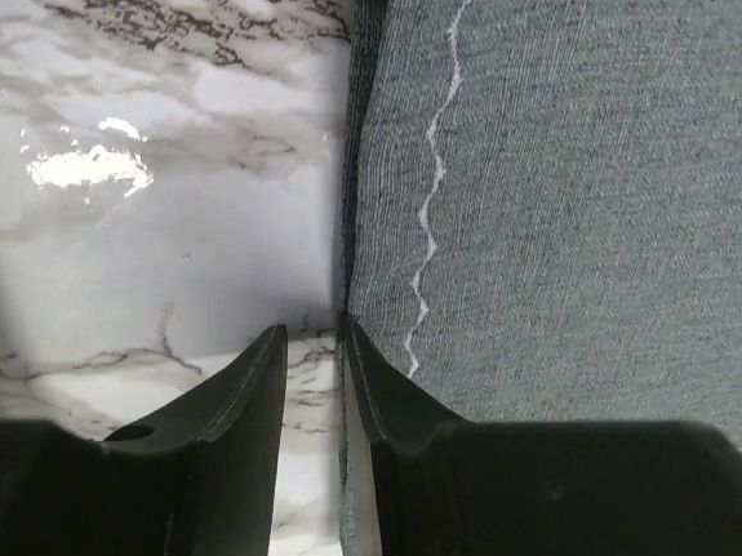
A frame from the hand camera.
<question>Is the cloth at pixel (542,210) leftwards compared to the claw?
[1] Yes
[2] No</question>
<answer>[2]</answer>
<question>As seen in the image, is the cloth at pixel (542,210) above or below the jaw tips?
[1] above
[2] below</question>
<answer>[1]</answer>
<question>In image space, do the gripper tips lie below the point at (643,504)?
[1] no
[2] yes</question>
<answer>[1]</answer>
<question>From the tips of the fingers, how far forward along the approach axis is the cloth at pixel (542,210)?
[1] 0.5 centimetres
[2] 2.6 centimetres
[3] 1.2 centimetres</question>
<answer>[2]</answer>
